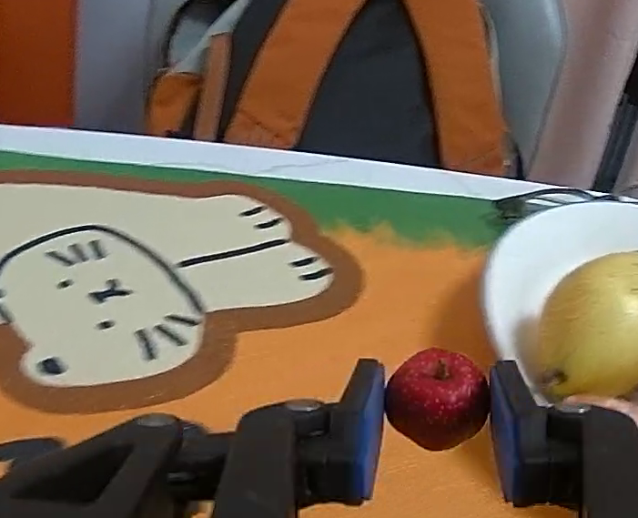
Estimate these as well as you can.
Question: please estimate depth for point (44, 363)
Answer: 28.5 cm.

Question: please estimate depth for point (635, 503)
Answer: 7.1 cm.

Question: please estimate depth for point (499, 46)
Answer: 68.3 cm.

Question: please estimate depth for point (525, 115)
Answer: 68.4 cm.

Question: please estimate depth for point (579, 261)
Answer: 33.7 cm.

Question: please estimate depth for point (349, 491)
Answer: 10.3 cm.

